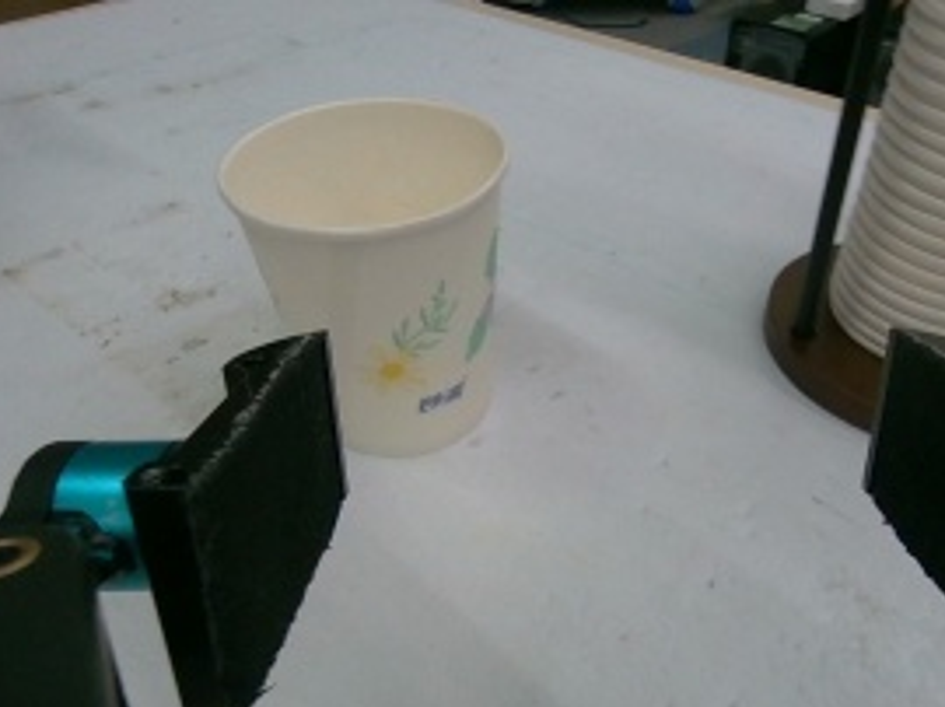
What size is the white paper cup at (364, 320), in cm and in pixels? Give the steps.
Actual size ≈ 9.7 cm
Edges: (364, 103), (364, 449)
Size in pixels = 449 - 103 = 346 px
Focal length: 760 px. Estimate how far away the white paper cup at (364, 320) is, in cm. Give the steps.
Distance = focal length × actual size / size in pixels = 760 × 9.7 / 346 = 21.3 cm
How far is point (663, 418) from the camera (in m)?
0.238
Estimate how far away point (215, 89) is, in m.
0.435
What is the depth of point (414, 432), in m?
0.218
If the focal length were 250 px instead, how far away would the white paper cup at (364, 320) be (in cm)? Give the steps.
Distance = focal length × actual size / size in pixels = 250 × 9.7 / 346 = 7.0 cm
